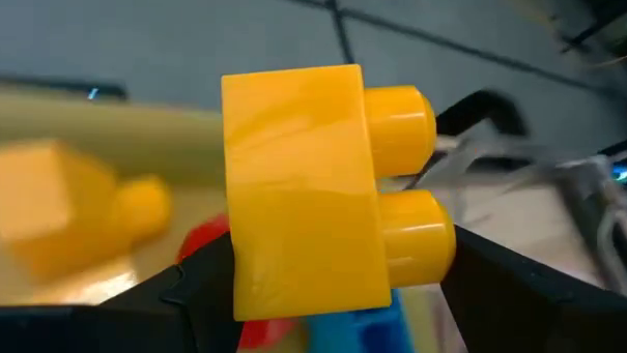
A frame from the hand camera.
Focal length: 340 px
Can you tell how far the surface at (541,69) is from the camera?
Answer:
Looking through the camera, the surface at (541,69) is about 9.1 feet away.
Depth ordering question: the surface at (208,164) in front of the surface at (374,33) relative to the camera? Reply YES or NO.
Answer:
YES
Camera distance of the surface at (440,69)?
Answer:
Measured from the camera, the surface at (440,69) is 6.6 feet away.
